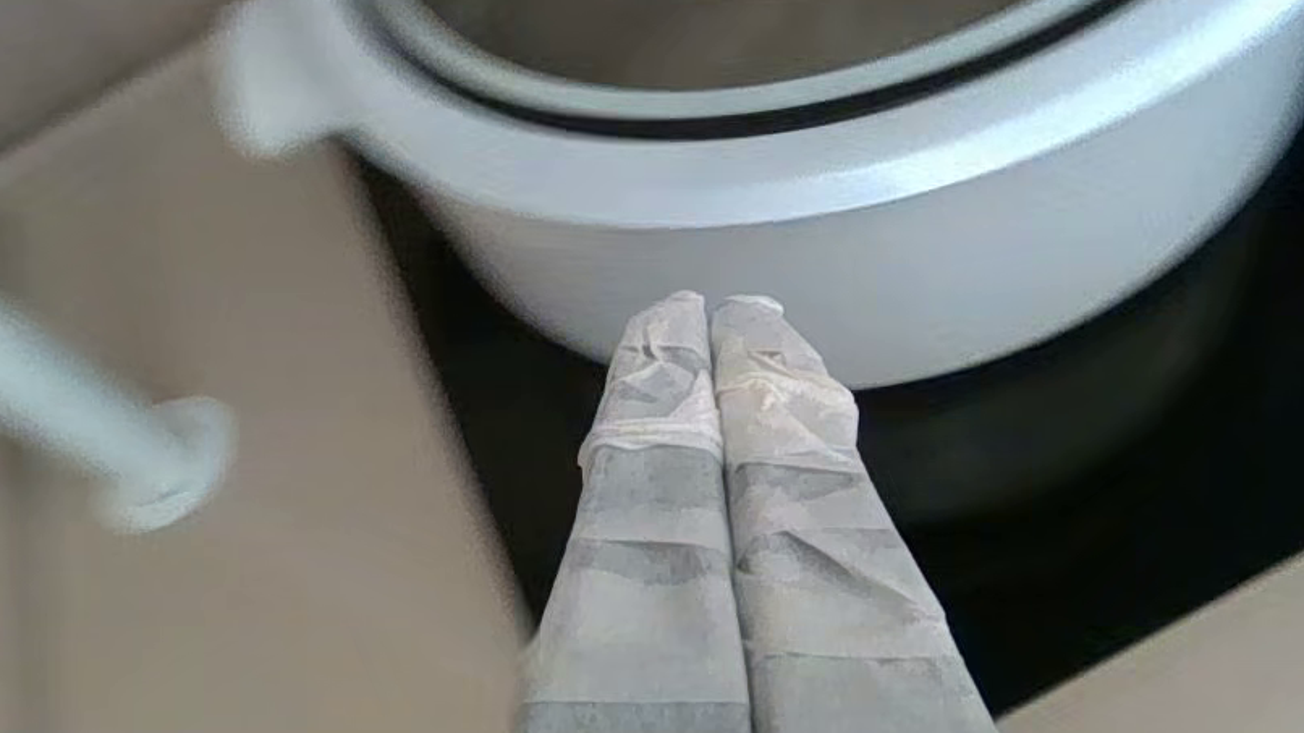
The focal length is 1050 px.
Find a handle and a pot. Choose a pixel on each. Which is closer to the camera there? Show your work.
Handle: pixel (275, 102), depth: about 34.7 cm
Pot: pixel (952, 180), depth: about 22.9 cm
Comparison: 22.9 < 34.7
Closer: pot
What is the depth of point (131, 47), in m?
0.499
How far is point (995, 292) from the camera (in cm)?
28.9
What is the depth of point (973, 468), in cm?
31.5
